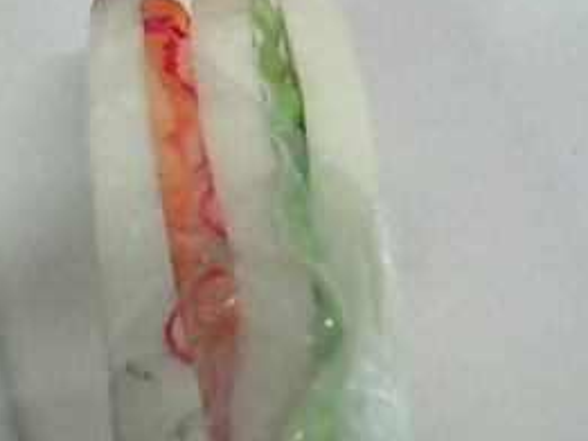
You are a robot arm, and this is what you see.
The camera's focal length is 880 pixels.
(1) How distant is the spot at pixel (275,210) from the spot at pixel (535,59)? Answer in m. Roughly is fine.
Solution: 0.13
(2) Estimate the camera's range to the spot at pixel (471,199). Answer in m. Roughly is fine.
Solution: 0.24
(3) The spot at pixel (275,210) is less than 0.2 metres from camera, true? True or false?
Solution: true
(4) Which object, the spot at pixel (535,59) or the spot at pixel (221,151), has more distance to the camera?
Solution: spot at pixel (535,59)
